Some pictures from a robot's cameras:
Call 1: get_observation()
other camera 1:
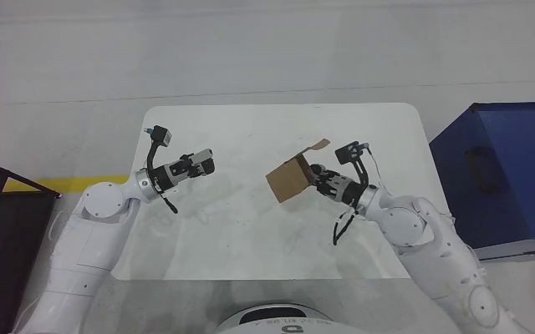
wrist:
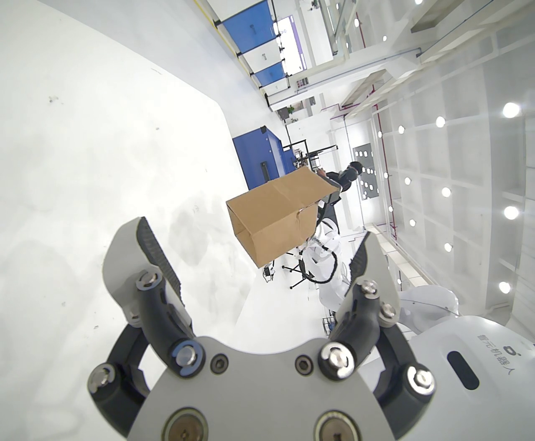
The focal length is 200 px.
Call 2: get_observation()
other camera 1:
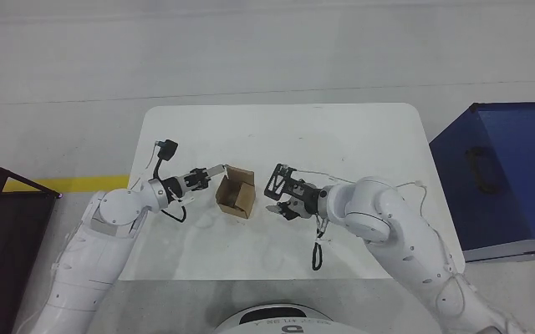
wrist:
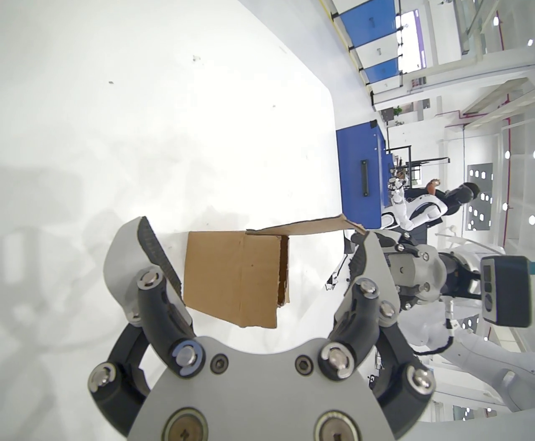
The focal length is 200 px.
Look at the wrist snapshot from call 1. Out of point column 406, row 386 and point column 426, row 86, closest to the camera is point column 406, row 386.
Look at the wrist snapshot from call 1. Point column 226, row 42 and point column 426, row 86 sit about 4.94 m from each other.
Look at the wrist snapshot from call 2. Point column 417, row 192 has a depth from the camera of 2.36 m.
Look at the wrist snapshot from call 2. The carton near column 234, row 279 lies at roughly 0.18 m from the camera.
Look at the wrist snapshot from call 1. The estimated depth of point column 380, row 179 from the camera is 6.83 m.
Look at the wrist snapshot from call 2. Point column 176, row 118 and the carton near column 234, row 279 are 0.17 m apart.
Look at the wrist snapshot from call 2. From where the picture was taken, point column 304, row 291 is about 0.46 m away.
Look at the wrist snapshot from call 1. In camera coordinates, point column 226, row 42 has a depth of 3.62 m.
